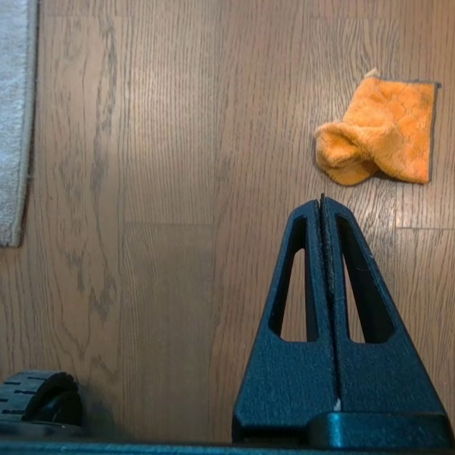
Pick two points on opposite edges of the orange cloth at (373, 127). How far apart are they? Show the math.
Real span ≈ 13.3 cm
Endpoints: (371, 175), (377, 77)
Span in the image = √((377 - 371)² + (175 - 77)²) = 98 px
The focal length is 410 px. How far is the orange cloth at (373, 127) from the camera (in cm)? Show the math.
Depth = focal length × real span / span in the image = 410 × 13.3 / 98 = 55.6 cm
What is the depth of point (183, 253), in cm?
57.4
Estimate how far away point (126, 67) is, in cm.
58.8
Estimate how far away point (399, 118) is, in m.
0.556
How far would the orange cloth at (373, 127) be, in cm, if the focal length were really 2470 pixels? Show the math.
Depth = focal length × real span / span in the image = 2470 × 13.3 / 98 = 335.2 cm
